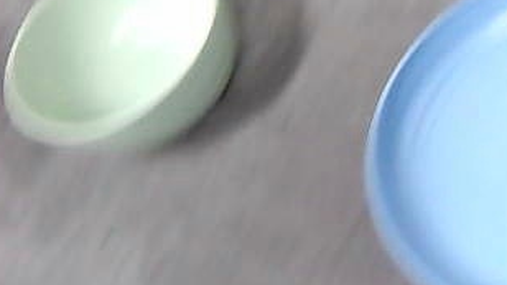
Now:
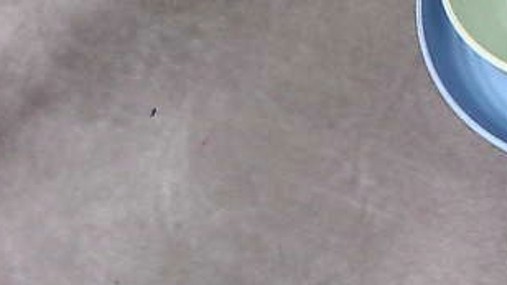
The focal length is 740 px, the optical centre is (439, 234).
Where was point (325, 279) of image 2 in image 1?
out of view
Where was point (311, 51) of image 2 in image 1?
[268, 186]
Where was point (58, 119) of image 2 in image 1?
[12, 238]
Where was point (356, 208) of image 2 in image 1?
out of view
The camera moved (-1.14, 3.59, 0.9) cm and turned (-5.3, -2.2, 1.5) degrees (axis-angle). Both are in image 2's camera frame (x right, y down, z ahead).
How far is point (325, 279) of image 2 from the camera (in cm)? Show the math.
Same point in image 1: out of view, so can't triangulate
Estimated depth ≈ 35.3 cm
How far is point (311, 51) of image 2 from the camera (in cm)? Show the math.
Same point in image 1: (268, 186)
Lens distortion: small
Corrected for the turn = (268, 186) rotated by (5.3, 2.2, -1.5) degrees = (294, 121)
Parallax in y = 121 − 51 = 70 px
Pixels from centre = 121 − 234 = -113 px
Depth = (focal length × move down − pixels from centre × move ahead) ÷ parallax = (740 × 3.59 − (-113) × 0.9) ÷ 70 = (2656.6 − (-101.7)) ÷ 70 = 2758.3 ÷ 70 = 39.4 cm
